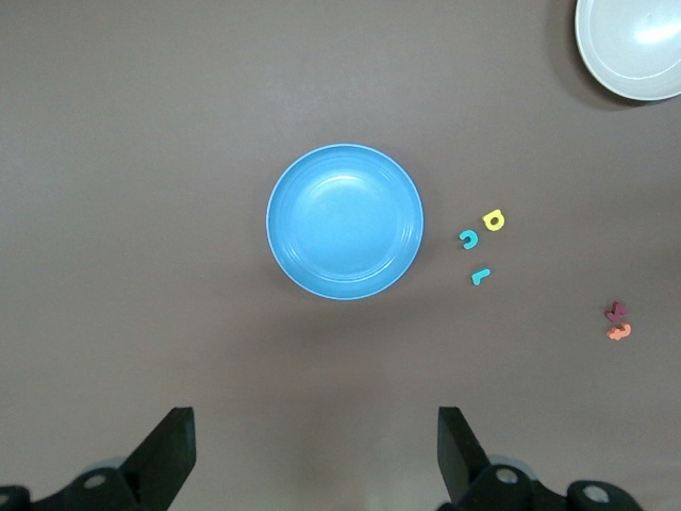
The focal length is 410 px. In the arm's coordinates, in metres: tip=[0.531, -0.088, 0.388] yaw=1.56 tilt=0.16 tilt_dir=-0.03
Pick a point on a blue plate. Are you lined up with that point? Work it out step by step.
Blue plate: pixel (344, 208)
Where the gripper would land: (336, 234)
Gap right in the picture ~ 0.010 m
Gap up in the picture ~ 0.034 m
Picture right, in the arm's axes = (cos(yaw), sin(yaw)) = (cos(1.56), sin(1.56)) = (0.011, 1.000)
Picture up, in the arm's axes = (-sin(yaw), cos(yaw)) = (-1.000, 0.011)
Move = gap right * picture right + gap up * picture up = 0.010 * (0.011, 1.000) + 0.034 * (-1.000, 0.011) = (-0.034, 0.010) m
Target = tip + move = (0.531, -0.088) + (-0.034, 0.010) = (0.497, -0.078) m
Distance to move = sqrt((-0.034)**2 + 0.010**2) = 0.035 m
Lined up (within 0.02 m)? 0.035 >= 0.02, so no
